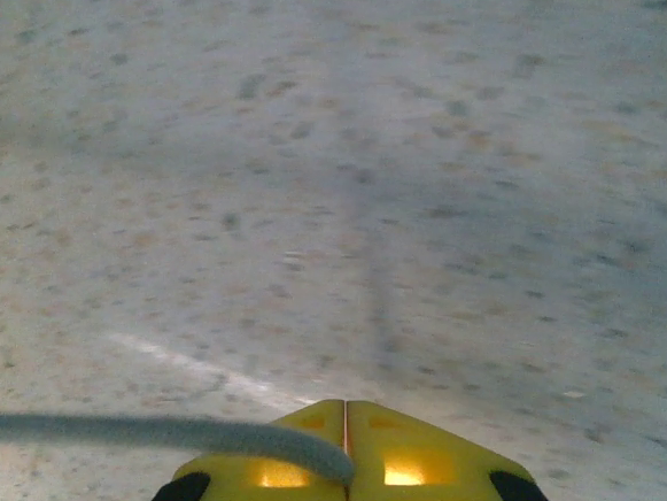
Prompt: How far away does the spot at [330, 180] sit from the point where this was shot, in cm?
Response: Somewhere near 10.5 centimetres.

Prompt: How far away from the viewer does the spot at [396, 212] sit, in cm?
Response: About 10.3 centimetres.

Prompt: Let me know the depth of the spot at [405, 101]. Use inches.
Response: 3.9 inches.

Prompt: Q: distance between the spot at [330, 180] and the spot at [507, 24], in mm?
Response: approx 49 millimetres

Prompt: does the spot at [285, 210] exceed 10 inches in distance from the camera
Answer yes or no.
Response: no

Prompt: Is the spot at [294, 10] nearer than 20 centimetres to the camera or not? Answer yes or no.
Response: yes

